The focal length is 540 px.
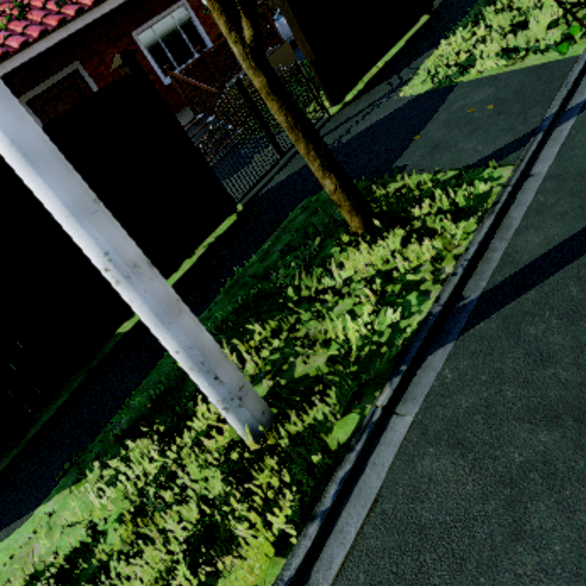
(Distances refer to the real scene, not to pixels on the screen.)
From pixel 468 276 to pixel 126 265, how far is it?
2.73 m

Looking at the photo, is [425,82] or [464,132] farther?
[425,82]

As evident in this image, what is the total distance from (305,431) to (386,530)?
0.89 m

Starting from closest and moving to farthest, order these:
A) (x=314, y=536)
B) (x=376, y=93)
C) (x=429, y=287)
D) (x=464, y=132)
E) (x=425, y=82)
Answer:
(x=314, y=536) → (x=429, y=287) → (x=464, y=132) → (x=425, y=82) → (x=376, y=93)

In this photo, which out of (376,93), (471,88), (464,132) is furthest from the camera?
(376,93)

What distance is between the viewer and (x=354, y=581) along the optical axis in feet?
9.83

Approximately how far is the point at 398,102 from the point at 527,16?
91.6 inches

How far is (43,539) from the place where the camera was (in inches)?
181

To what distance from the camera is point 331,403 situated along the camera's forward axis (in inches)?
154

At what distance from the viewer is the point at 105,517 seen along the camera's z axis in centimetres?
429

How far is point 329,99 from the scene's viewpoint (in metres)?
9.48

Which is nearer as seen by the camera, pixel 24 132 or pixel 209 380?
pixel 24 132

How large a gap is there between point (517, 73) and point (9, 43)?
9522 millimetres

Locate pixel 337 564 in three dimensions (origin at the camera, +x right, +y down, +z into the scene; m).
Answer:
(0.25, 1.53, 3.12)

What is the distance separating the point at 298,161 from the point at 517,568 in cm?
683

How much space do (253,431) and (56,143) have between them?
4.37 metres

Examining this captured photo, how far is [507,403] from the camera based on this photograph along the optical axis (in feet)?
10.9

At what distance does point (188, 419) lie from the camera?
188 inches

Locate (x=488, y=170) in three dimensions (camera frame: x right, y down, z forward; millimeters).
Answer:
(1977, -1254, 5541)

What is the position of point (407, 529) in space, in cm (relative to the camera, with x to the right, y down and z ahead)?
(63, 130, 306)

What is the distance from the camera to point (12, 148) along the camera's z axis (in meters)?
2.80

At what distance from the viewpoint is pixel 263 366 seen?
15.6 ft

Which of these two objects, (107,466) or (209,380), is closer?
(209,380)
